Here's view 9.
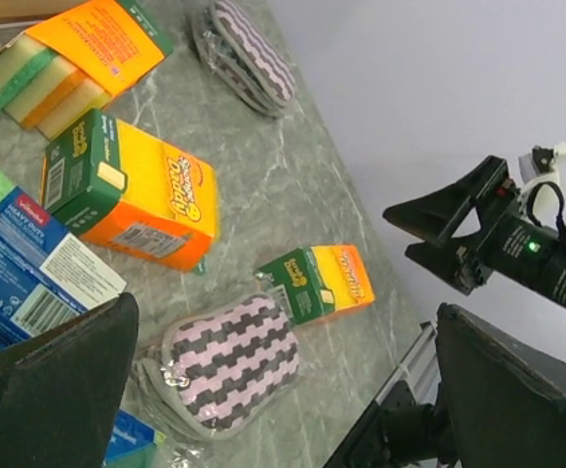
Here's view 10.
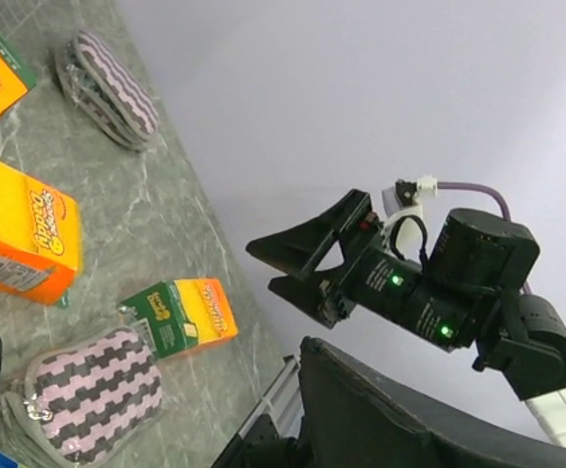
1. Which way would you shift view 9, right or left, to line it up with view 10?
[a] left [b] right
a
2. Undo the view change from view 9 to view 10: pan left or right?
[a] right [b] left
b
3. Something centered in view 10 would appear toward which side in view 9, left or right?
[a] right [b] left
a
